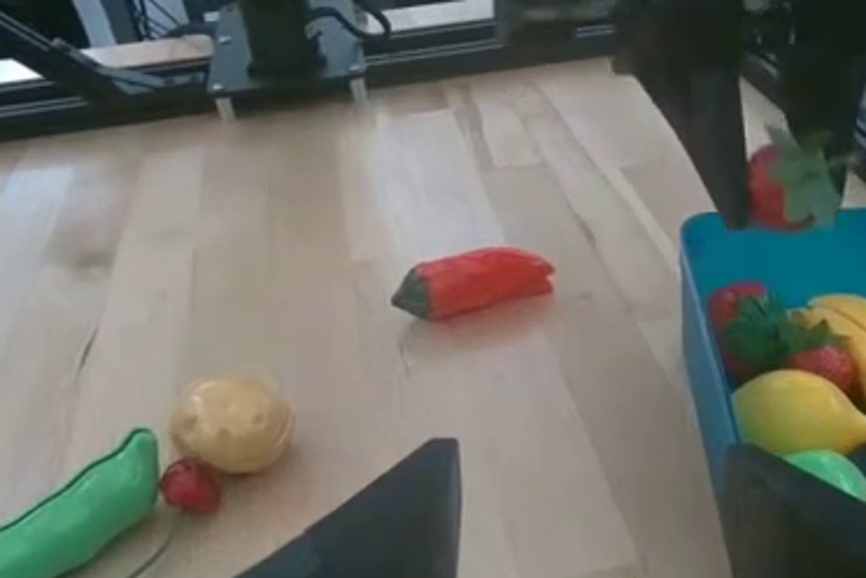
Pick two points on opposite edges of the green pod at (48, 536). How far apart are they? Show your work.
True size ≈ 2.8 cm
Endpoints: (31, 509), (69, 570)
Size in pixels = √((69 − 31)² + (570 − 509)²) = 72 px
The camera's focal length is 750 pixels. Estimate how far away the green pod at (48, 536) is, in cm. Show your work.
Distance from the camera = focal length × true size / size in pixels = 750 × 2.8 / 72 = 29.2 cm
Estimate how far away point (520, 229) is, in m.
0.47
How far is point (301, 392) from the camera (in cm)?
37.3
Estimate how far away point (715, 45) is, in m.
0.25
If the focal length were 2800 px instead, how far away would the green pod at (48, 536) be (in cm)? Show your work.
Distance from the camera = focal length × true size / size in pixels = 2800 × 2.8 / 72 = 108.9 cm
